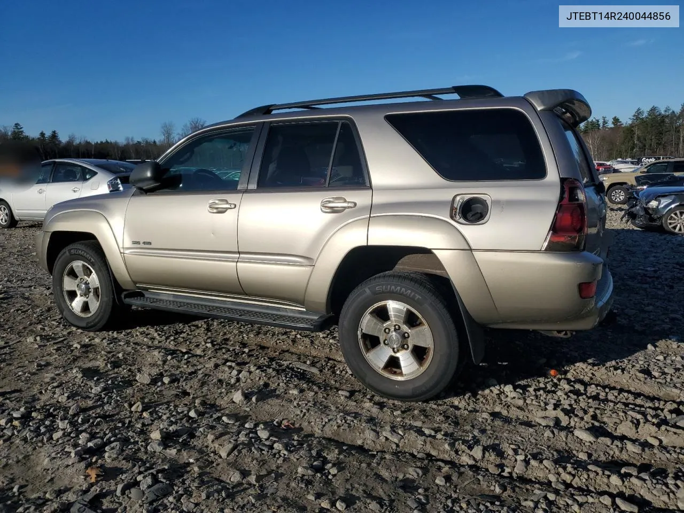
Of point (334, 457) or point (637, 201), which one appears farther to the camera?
point (637, 201)

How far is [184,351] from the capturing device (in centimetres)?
456

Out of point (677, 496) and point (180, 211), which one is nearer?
point (677, 496)

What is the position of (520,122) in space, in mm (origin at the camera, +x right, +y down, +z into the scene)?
(1086, -815, 3383)

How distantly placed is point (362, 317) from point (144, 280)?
2.08 m

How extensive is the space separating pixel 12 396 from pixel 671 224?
40.6 feet

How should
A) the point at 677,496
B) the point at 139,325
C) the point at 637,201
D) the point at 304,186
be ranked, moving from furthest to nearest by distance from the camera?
1. the point at 637,201
2. the point at 139,325
3. the point at 304,186
4. the point at 677,496

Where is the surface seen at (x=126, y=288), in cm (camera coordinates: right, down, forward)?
(-188, 28, 484)

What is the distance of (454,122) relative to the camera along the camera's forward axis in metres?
3.56

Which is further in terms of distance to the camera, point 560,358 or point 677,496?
point 560,358

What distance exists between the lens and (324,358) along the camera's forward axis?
4.39 meters

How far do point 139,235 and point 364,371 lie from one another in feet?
7.44

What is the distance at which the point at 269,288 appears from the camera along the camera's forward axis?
4.03 m

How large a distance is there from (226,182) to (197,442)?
2041mm

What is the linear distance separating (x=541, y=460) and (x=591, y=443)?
0.39 metres

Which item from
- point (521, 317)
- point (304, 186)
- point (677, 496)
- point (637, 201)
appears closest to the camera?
point (677, 496)

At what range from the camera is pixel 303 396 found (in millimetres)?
3645

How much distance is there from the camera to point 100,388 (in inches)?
147

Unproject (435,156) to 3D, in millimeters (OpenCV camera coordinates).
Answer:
(593, -634, 3531)

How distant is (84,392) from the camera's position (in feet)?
12.1

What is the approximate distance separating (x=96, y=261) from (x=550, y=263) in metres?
3.75

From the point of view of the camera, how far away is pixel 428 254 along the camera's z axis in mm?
3615

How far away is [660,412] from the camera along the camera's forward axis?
3365mm
